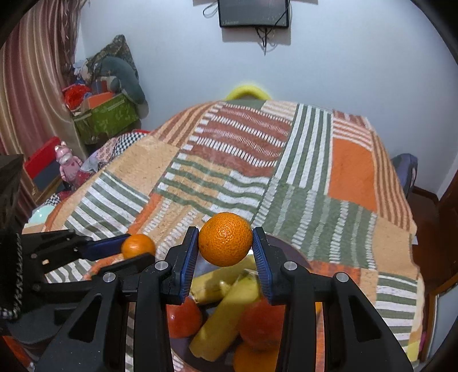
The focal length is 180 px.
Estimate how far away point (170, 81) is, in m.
1.097
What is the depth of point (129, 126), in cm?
131.3
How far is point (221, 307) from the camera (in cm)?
13.9
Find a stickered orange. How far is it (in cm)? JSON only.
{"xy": [226, 235], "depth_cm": 10.5}
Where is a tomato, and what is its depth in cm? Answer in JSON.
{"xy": [183, 318], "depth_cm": 13.3}
